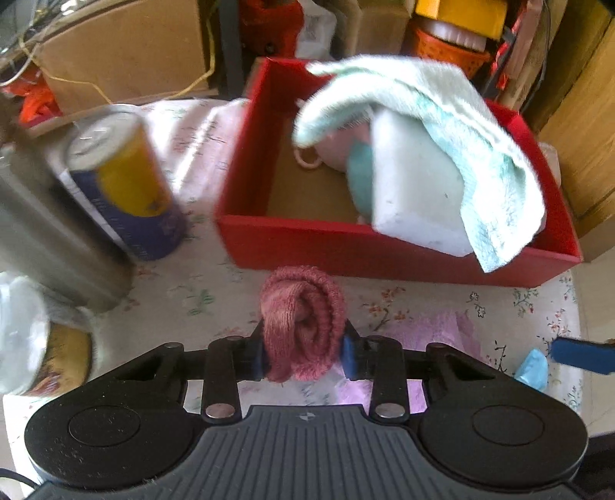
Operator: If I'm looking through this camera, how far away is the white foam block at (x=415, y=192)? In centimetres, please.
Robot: 12.7 cm
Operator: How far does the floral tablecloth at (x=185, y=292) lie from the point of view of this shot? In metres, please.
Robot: 0.199 m
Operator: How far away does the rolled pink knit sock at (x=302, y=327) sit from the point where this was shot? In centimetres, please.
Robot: 12.7 cm
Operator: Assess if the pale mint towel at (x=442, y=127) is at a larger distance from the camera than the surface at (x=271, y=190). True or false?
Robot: false
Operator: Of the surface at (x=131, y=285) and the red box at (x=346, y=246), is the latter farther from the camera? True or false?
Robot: false
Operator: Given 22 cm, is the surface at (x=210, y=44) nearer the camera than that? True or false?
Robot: false
